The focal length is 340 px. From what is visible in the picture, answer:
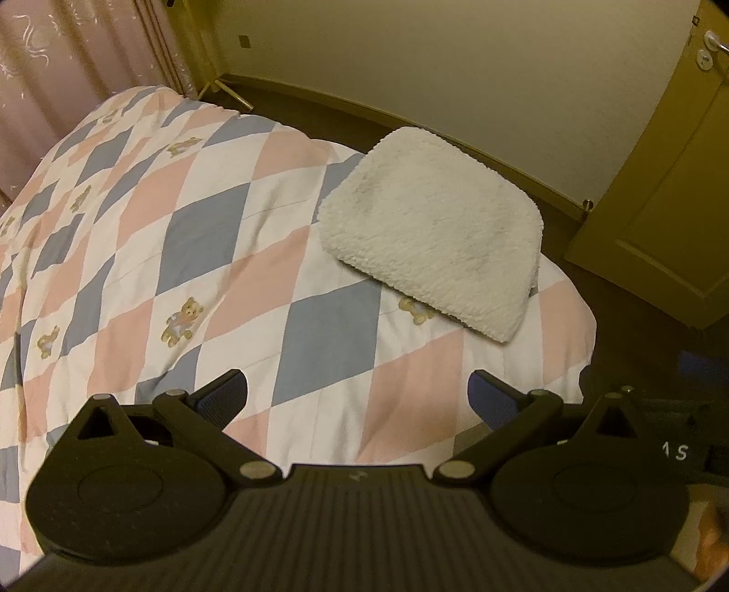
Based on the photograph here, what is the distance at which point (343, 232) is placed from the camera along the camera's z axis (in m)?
0.404

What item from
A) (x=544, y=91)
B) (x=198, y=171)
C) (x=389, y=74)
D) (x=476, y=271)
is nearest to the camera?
(x=476, y=271)

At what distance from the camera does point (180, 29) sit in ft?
3.955

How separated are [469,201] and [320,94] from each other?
1477mm

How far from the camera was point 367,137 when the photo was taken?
1487 millimetres

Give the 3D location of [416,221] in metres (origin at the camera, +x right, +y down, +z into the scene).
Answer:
(0.070, -0.082, 0.401)

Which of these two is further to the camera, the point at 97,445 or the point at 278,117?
the point at 278,117

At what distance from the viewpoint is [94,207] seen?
0.578 meters

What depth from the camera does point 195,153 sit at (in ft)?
1.776

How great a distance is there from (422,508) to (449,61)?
1.393 metres

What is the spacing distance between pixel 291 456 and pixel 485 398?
32.3cm

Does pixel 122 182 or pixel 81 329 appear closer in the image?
pixel 81 329

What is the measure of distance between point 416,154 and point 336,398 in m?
0.347

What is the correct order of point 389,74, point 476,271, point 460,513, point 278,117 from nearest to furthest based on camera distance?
point 460,513 → point 476,271 → point 389,74 → point 278,117

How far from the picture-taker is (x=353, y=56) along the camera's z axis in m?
1.253

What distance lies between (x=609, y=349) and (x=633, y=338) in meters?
0.144

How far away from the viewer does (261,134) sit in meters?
0.581

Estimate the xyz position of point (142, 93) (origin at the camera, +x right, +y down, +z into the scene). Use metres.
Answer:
(-0.667, -0.605, 0.766)

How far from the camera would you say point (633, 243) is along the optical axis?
0.884 meters

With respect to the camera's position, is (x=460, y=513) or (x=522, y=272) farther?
(x=522, y=272)

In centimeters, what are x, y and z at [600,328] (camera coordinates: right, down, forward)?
(87.8, 14.3, 99.8)

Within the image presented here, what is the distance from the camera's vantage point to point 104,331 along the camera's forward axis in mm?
443

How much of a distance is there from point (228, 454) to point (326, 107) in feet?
6.010
